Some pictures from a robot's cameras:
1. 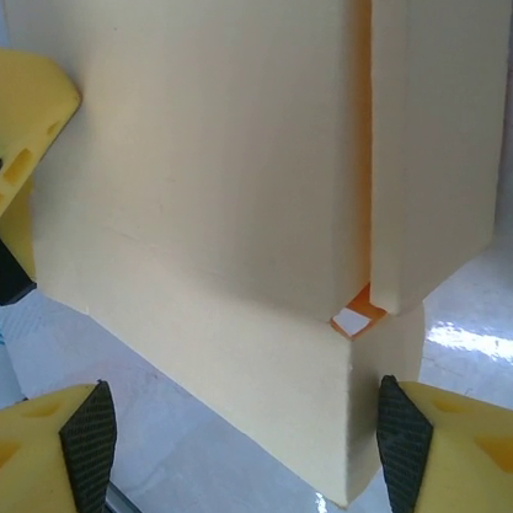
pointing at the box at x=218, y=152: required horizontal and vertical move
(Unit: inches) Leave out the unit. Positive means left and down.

(0.2, -1.7)

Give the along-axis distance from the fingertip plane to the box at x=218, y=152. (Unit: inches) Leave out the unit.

1.0

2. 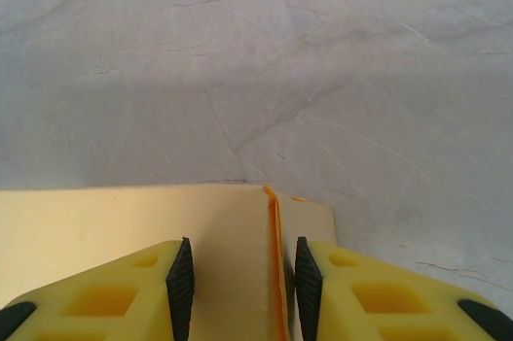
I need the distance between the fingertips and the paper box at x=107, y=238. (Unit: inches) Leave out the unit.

1.5

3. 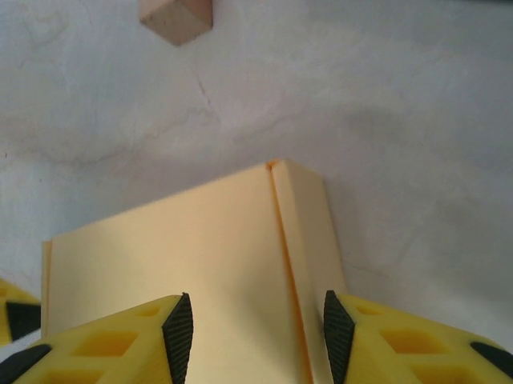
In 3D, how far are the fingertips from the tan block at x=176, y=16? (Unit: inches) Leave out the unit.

6.3

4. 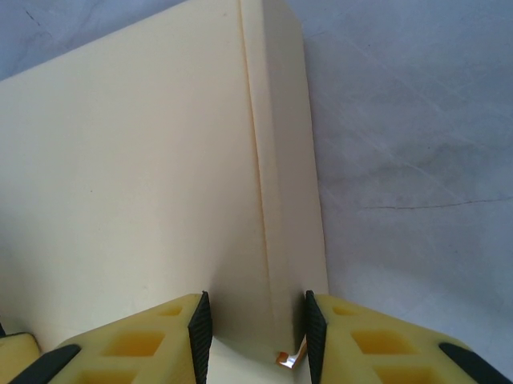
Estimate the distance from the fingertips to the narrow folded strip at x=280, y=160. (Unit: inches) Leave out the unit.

1.8

